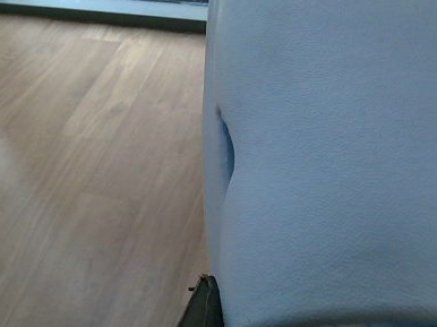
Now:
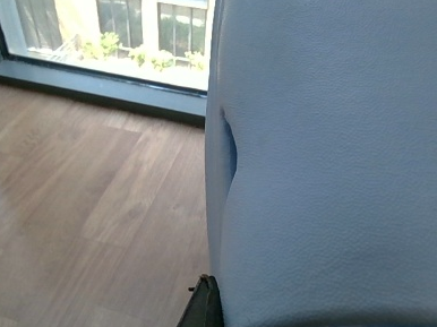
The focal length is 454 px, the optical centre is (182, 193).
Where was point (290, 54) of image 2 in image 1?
moved
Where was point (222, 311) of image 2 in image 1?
on the gripper
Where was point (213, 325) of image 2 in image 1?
on the gripper
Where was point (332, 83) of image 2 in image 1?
moved
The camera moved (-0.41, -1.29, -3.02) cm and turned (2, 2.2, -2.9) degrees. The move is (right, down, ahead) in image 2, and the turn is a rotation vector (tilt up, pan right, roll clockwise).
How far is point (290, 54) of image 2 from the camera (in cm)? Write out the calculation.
In image 1: it moved, so can't triangulate
Depth by eye ≈ 9.7 cm
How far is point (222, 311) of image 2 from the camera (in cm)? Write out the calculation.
In image 1: it moves with the camera, so can't triangulate
Depth by eye ≈ 7.5 cm
